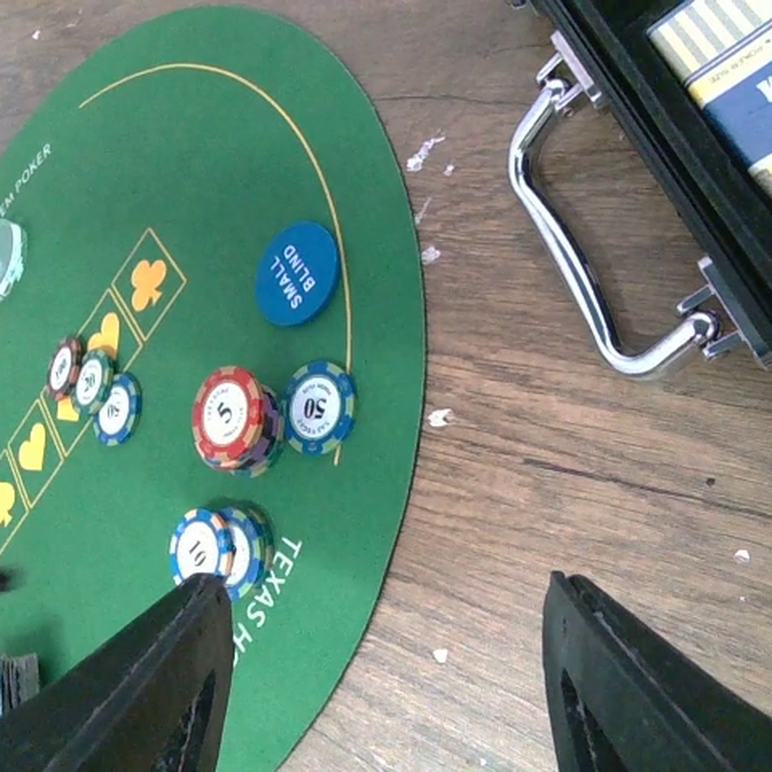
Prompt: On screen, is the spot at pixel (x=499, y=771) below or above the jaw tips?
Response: Below

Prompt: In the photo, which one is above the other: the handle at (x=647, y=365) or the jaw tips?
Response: The handle at (x=647, y=365)

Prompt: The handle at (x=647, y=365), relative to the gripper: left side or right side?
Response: Right

